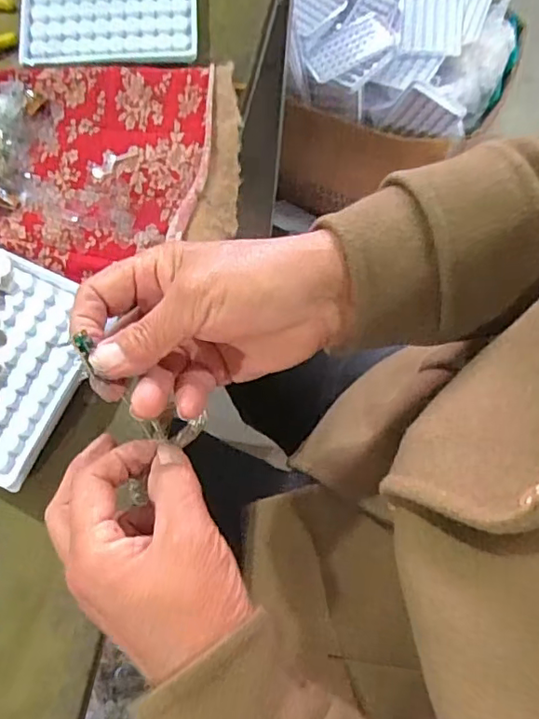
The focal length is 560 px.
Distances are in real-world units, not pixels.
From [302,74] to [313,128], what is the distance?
7.7 centimetres

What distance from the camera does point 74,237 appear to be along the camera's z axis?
1.215ft

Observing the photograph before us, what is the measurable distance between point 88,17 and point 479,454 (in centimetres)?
41.6

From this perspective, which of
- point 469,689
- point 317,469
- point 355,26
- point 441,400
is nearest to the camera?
point 469,689

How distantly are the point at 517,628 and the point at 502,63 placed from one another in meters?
0.925

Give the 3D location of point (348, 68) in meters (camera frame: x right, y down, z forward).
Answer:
(0.114, -0.430, 0.919)

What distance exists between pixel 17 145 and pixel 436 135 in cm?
69.7

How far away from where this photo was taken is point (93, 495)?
23.9cm

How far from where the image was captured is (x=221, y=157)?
397mm

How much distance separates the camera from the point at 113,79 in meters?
0.407

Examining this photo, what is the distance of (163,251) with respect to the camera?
0.917 ft

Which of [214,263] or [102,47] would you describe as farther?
[102,47]

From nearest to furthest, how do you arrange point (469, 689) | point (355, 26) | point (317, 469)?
point (469, 689)
point (317, 469)
point (355, 26)

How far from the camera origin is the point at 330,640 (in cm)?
34.7

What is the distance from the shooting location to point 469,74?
0.912m

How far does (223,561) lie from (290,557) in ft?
0.574

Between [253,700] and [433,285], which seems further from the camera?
[433,285]

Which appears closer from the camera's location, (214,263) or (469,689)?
(469,689)

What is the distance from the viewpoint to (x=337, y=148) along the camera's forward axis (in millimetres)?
956

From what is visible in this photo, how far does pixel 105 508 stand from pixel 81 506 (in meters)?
0.011

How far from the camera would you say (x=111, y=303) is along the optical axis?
272 millimetres

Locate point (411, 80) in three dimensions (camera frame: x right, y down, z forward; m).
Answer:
(0.205, -0.405, 0.911)

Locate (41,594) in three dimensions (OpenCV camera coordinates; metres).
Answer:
(-0.137, 0.141, 0.311)
